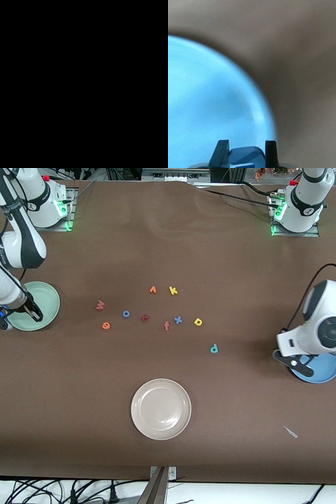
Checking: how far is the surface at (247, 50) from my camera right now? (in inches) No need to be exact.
Around 8 inches

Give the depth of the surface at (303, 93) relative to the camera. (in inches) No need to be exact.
Around 8 inches

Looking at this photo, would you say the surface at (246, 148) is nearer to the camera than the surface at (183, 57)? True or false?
True

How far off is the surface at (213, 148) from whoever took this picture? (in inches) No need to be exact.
Around 9 inches

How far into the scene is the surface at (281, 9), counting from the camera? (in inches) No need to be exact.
Around 7 inches

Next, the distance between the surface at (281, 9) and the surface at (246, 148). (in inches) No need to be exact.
Around 4 inches

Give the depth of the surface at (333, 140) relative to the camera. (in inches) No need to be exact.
Around 9 inches

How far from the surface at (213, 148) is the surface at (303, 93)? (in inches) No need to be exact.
Around 4 inches

